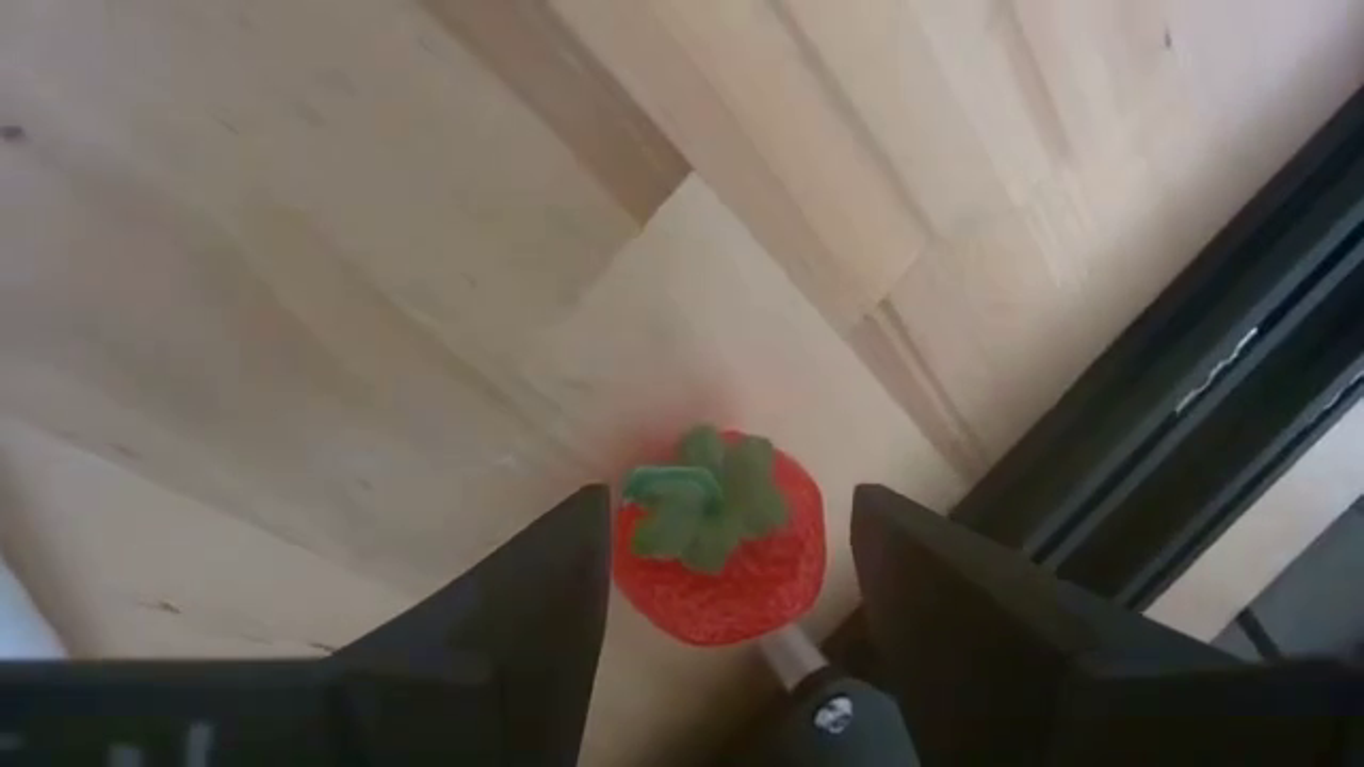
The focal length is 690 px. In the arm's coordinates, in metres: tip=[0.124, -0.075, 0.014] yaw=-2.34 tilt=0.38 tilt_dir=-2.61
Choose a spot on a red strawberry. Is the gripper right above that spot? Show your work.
Red strawberry: at (723, 559)
Where the gripper would land: (727, 485)
Offset right in the picture ~ -0.003 m
Offset up in the picture ~ -0.010 m
Picture right, in the arm's axes = (cos(yaw), sin(yaw)) = (cos(-2.34), sin(-2.34)) = (-0.696, -0.718)
Picture up, in the arm's axes = (-sin(yaw), cos(yaw)) = (0.718, -0.696)
Move = offset right * picture right + offset up * picture up = -0.003 * (-0.696, -0.718) + (-0.010) * (0.718, -0.696) = (-0.005, 0.009) m
Goal = tip + move = (0.124, -0.075) + (-0.005, 0.009) = (0.119, -0.066) m
Length of the move = sqrt((-0.005)**2 + 0.009**2) = 0.010 m
Lined up (within 0.02 m)? 0.010 < 0.02, so yes
